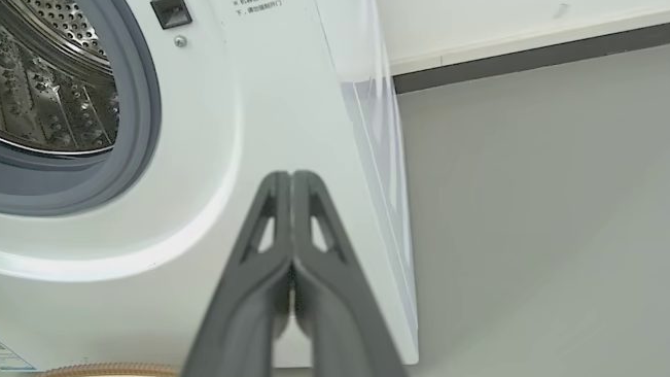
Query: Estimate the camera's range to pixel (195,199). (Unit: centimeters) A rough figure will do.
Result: 45
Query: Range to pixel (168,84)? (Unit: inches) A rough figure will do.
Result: 15
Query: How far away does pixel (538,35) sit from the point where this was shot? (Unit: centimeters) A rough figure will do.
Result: 93
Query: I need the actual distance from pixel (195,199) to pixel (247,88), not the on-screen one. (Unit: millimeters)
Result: 149
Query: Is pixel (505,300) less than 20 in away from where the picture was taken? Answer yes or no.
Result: no
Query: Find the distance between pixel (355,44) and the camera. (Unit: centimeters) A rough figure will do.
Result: 46
